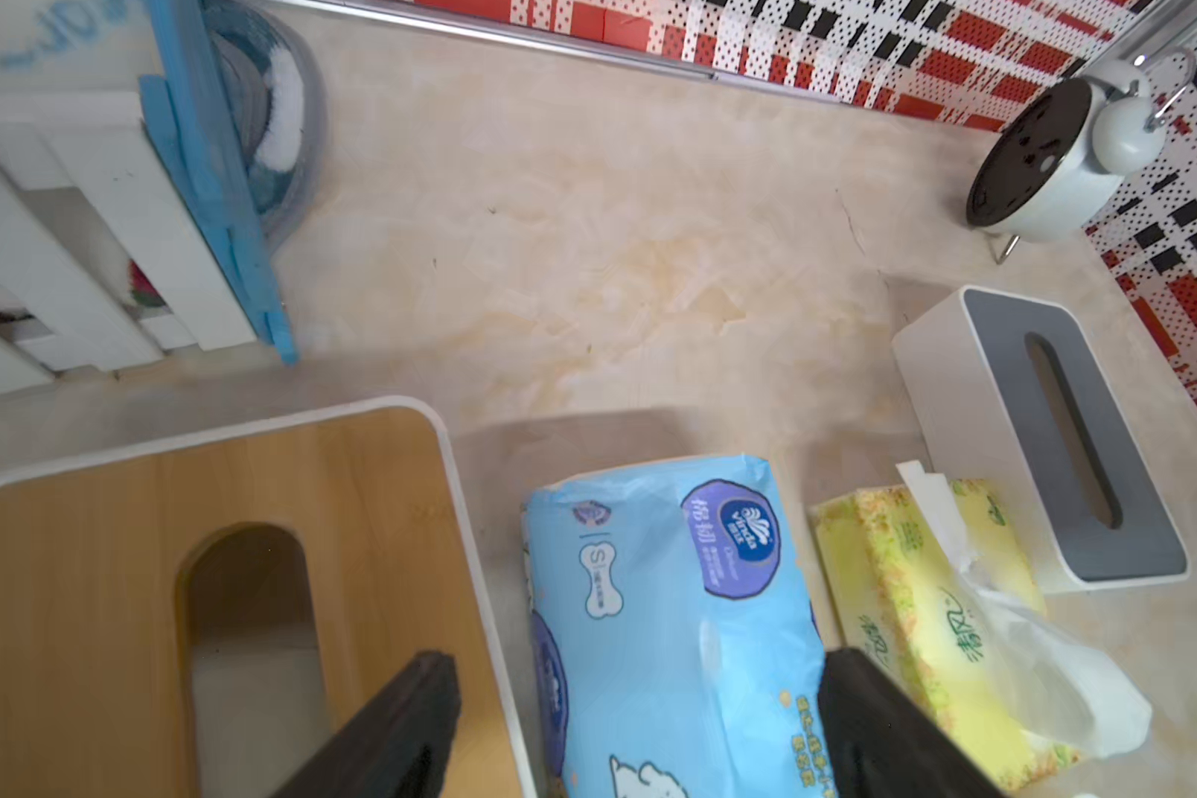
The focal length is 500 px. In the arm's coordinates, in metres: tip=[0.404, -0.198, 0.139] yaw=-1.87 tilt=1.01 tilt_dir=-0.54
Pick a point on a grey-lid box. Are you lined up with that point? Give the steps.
Grey-lid box: at (1056, 419)
Going straight down, the gripper lands at: (544, 684)
Offset right in the image ≈ 0.307 m
Offset up in the image ≈ 0.134 m
Image right, in the arm's axes = (cos(yaw), sin(yaw)) = (cos(-1.87), sin(-1.87)) = (-0.295, -0.956)
Image up, in the arm's axes = (-sin(yaw), cos(yaw)) = (0.956, -0.295)
Move = offset right × image right + offset up × image up = 0.307 × (-0.295, -0.956) + 0.134 × (0.956, -0.295) = (0.038, -0.333) m
Target = tip + move = (0.404, -0.198) + (0.038, -0.333) = (0.442, -0.531) m
Distance to move = √(0.038² + (-0.333)²) = 0.335 m
Lined up (within 0.02 m)? 0.335 ≥ 0.02, so no
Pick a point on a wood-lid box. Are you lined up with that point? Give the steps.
Wood-lid box: at (68, 573)
Going straight down, the gripper lands at: (544, 684)
Offset right in the image ≈ -0.125 m
Offset up in the image ≈ 0.023 m
Image right, in the arm's axes = (cos(yaw), sin(yaw)) = (cos(-1.87), sin(-1.87)) = (-0.295, -0.956)
Image up, in the arm's axes = (-sin(yaw), cos(yaw)) = (0.956, -0.295)
Move = offset right × image right + offset up × image up = -0.125 × (-0.295, -0.956) + 0.023 × (0.956, -0.295) = (0.059, 0.113) m
Target = tip + move = (0.404, -0.198) + (0.059, 0.113) = (0.463, -0.085) m
Distance to move = √(0.059² + 0.113²) = 0.127 m
Lined up (within 0.02 m)? 0.127 ≥ 0.02, so no
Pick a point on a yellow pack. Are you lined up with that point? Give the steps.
Yellow pack: at (910, 573)
Going straight down, the gripper lands at: (544, 684)
Offset right in the image ≈ 0.162 m
Offset up in the image ≈ 0.041 m
Image right, in the arm's axes = (cos(yaw), sin(yaw)) = (cos(-1.87), sin(-1.87)) = (-0.295, -0.956)
Image up, in the arm's axes = (-sin(yaw), cos(yaw)) = (0.956, -0.295)
Move = offset right × image right + offset up × image up = 0.162 × (-0.295, -0.956) + 0.041 × (0.956, -0.295) = (-0.009, -0.167) m
Target = tip + move = (0.404, -0.198) + (-0.009, -0.167) = (0.395, -0.365) m
Distance to move = √((-0.009)² + (-0.167)²) = 0.167 m
Lined up (within 0.02 m)? 0.167 ≥ 0.02, so no
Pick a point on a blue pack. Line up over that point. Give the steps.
Blue pack: at (632, 543)
Going straight down, the gripper lands at: (544, 684)
Offset right in the image ≈ 0.025 m
Offset up in the image ≈ 0.041 m
Image right, in the arm's axes = (cos(yaw), sin(yaw)) = (cos(-1.87), sin(-1.87)) = (-0.295, -0.956)
Image up, in the arm's axes = (-sin(yaw), cos(yaw)) = (0.956, -0.295)
Move = offset right × image right + offset up × image up = 0.025 × (-0.295, -0.956) + 0.041 × (0.956, -0.295) = (0.032, -0.036) m
Target = tip + move = (0.404, -0.198) + (0.032, -0.036) = (0.436, -0.234) m
Distance to move = √(0.032² + (-0.036)²) = 0.048 m
Lined up already (within 0.02 m)? 0.048 ≥ 0.02, so no
